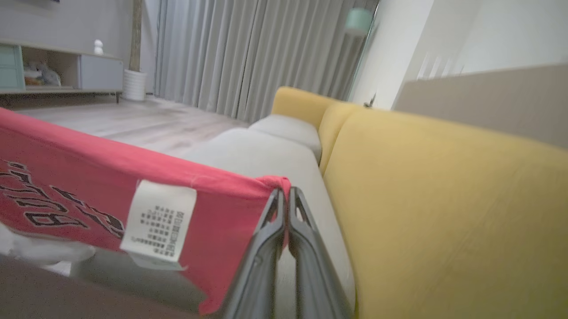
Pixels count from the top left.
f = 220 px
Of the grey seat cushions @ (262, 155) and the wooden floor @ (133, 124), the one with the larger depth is the wooden floor.
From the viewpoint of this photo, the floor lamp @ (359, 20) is 2.37 metres away.
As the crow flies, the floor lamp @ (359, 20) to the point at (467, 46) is 1.54 metres.
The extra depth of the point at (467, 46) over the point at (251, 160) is 0.41 metres.
